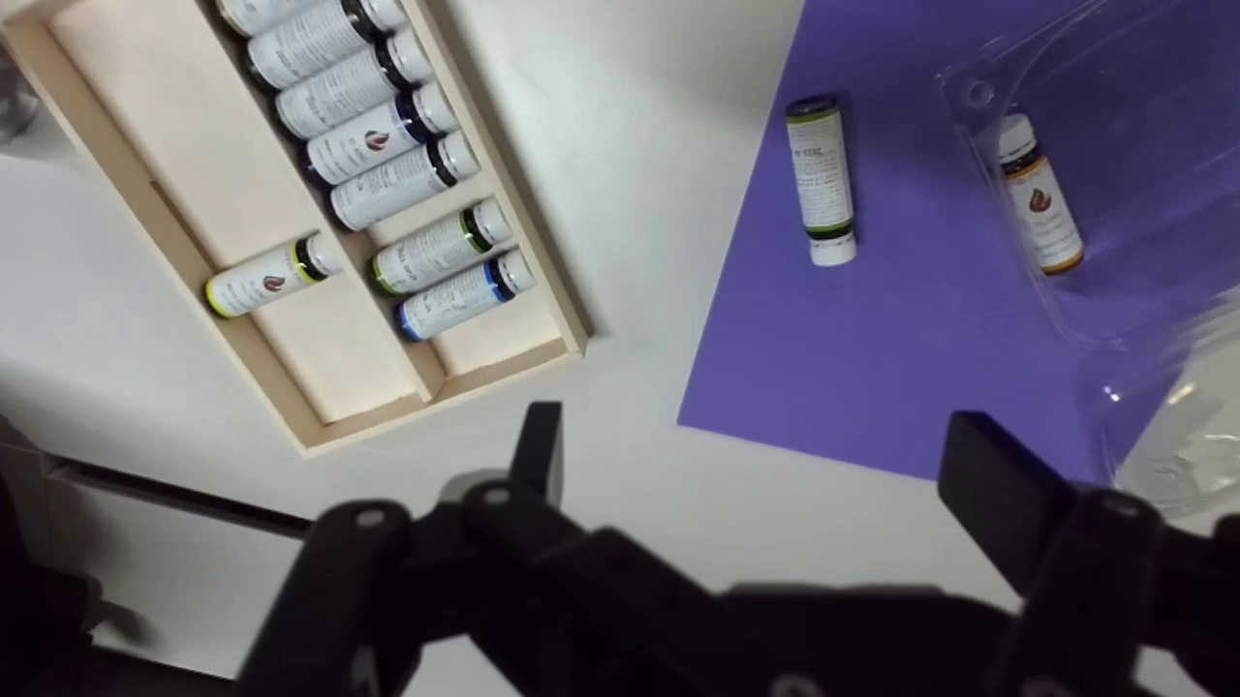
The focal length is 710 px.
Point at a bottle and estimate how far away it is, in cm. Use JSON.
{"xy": [822, 185], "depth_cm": 33.6}
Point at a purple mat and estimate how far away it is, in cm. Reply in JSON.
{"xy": [900, 369], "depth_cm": 39.8}
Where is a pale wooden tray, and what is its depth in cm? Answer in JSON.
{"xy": [135, 106], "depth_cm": 35.7}
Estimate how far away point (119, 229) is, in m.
0.388
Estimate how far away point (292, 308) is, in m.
0.401
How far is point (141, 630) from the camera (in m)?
0.529
